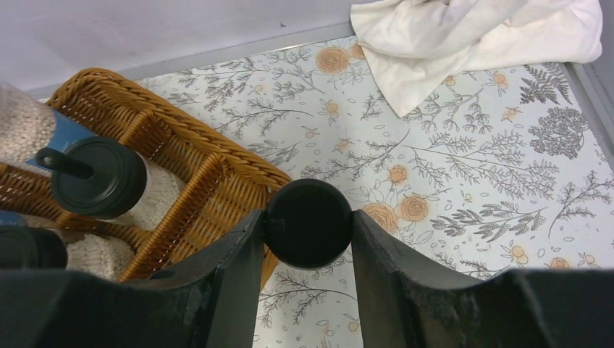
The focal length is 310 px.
From the image, the width of the black-lidded jar at pixel (x=111, y=186) is estimated at 5.7 cm.
The estimated depth of the cloth at pixel (x=427, y=40) from the camera is 33.9 cm.
At full length, the black-lidded jar at pixel (x=111, y=186) measures close to 11.2 cm.
